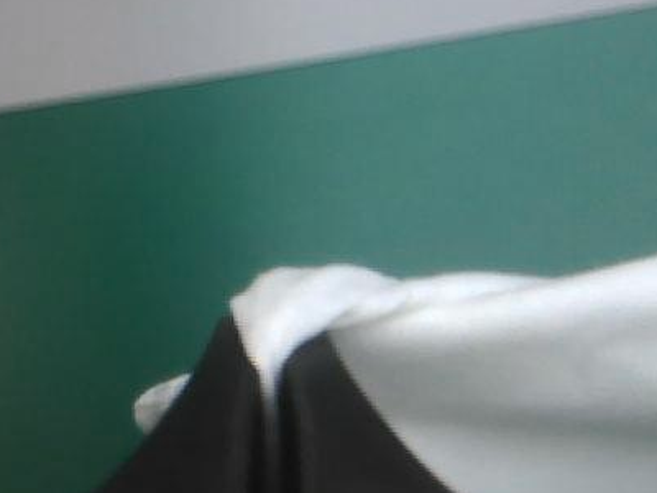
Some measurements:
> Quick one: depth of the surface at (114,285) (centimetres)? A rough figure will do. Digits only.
50
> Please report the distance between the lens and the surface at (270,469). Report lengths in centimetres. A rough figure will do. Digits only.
11
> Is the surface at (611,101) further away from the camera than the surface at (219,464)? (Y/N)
Y
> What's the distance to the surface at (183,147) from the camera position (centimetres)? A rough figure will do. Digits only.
53
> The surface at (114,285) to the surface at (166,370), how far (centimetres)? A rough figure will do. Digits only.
6
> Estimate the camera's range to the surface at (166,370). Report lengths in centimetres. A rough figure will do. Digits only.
48
